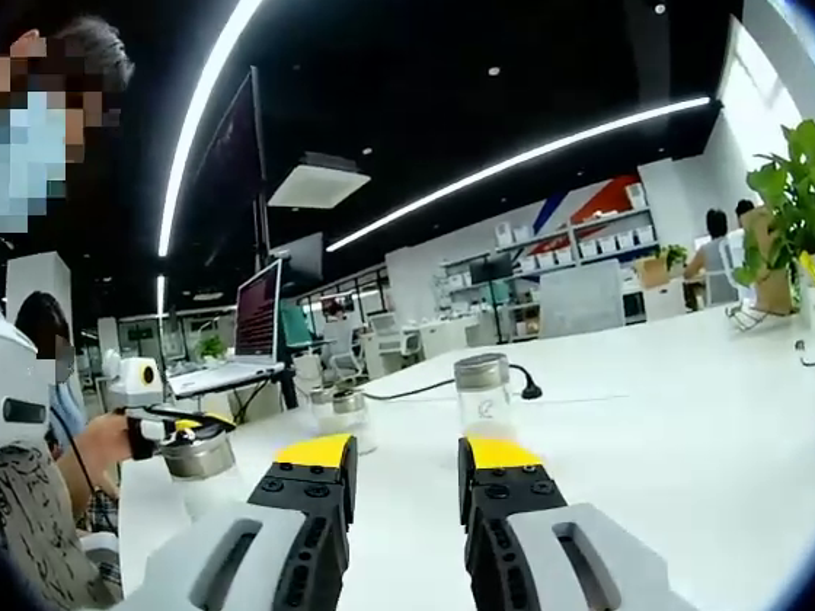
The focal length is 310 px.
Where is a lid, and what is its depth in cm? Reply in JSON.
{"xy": [485, 371], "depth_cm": 27.6}
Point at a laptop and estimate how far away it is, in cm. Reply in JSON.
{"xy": [210, 380], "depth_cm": 56.4}
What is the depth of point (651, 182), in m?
3.409
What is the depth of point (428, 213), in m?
5.142
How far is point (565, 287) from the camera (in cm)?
139.1
